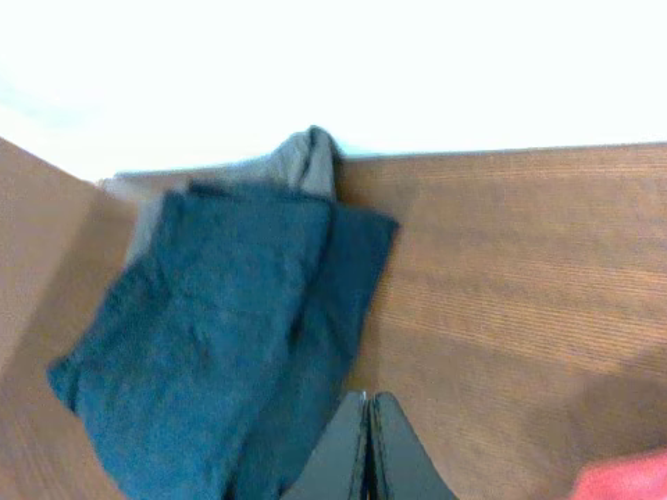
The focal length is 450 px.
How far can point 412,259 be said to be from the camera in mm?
340

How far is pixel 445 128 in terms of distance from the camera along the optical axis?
335mm

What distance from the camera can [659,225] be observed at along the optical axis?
0.24 metres

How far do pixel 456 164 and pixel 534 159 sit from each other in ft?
0.20

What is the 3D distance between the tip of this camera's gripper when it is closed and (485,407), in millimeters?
196

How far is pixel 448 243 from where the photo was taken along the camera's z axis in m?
0.33

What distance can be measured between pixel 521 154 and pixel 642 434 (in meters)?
0.19

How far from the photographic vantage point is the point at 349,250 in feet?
1.14

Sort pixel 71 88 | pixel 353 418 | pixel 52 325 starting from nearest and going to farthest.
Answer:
pixel 353 418, pixel 71 88, pixel 52 325

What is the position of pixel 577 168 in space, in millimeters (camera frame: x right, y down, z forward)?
(163, -54, 288)

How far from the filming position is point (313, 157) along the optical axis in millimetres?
401

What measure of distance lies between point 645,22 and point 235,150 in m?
0.41

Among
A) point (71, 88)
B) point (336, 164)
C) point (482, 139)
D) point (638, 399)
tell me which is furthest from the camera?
point (71, 88)

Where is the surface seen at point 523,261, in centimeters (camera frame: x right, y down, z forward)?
(12.4, 0.8, 28.5)

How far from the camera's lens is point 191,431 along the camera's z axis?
1.040 ft

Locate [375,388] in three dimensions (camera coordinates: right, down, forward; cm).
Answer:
(3.0, 9.6, 31.2)

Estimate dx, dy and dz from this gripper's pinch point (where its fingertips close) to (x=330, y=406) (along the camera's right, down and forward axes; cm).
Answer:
(-0.9, 7.3, 21.5)

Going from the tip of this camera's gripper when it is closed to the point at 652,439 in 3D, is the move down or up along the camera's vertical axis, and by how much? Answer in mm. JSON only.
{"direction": "down", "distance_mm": 58}

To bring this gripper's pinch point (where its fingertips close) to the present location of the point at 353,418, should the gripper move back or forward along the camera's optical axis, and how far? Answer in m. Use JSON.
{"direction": "back", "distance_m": 0.017}

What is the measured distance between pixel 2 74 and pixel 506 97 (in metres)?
0.58

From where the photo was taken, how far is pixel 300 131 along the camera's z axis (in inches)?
16.48

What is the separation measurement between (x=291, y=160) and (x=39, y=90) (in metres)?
0.37

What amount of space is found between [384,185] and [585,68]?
18.6cm

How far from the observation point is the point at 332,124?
1.275 feet

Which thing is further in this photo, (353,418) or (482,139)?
(482,139)

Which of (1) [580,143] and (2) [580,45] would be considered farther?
(1) [580,143]

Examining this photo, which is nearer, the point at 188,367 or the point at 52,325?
the point at 188,367
